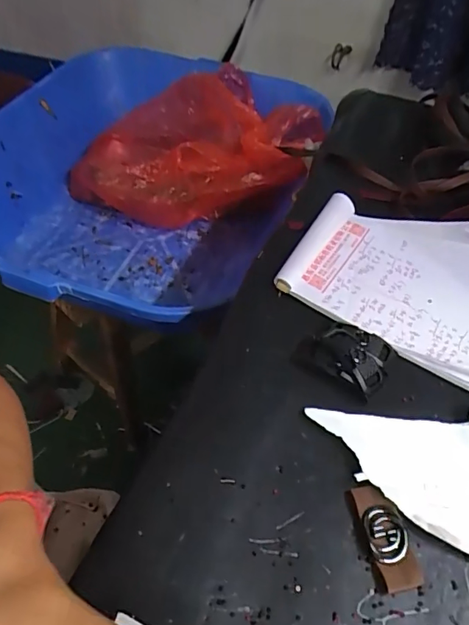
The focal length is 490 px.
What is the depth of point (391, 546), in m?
0.311
